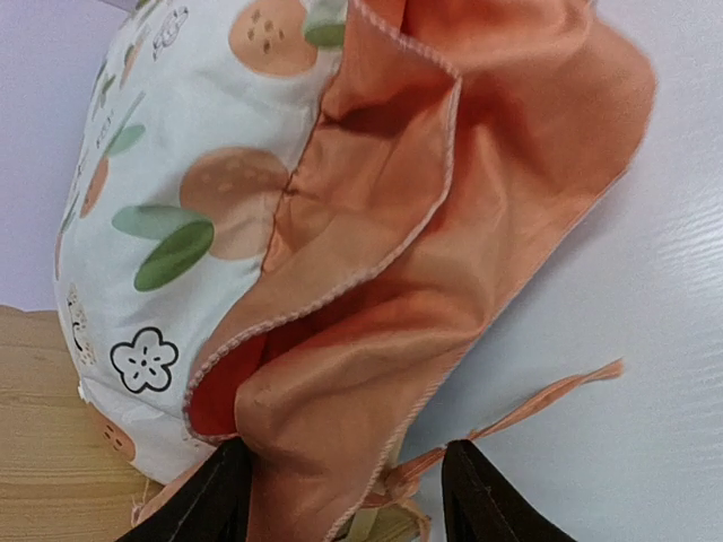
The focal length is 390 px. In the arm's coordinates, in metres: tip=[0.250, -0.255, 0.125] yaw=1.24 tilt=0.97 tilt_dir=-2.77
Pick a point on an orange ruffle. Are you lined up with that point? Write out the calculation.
Orange ruffle: pixel (373, 339)
Spot straight below the gripper: (349, 463)
Error right in the image ≈ 0.012 m
Error up in the image ≈ 0.034 m
Image right, in the arm's axes = (cos(yaw), sin(yaw)) = (cos(1.24), sin(1.24)) = (0.325, 0.946)
Image up, in the arm's axes = (-sin(yaw), cos(yaw)) = (-0.946, 0.325)
Move = error right × image right + error up × image up = 0.012 × (0.325, 0.946) + 0.034 × (-0.946, 0.325) = (-0.028, 0.022) m
Target = tip + move = (0.250, -0.255) + (-0.028, 0.022) = (0.222, -0.233) m
Length of the move = √((-0.028)² + 0.022²) = 0.036 m
Lined up (within 0.02 m)? 0.036 ≥ 0.02, so no
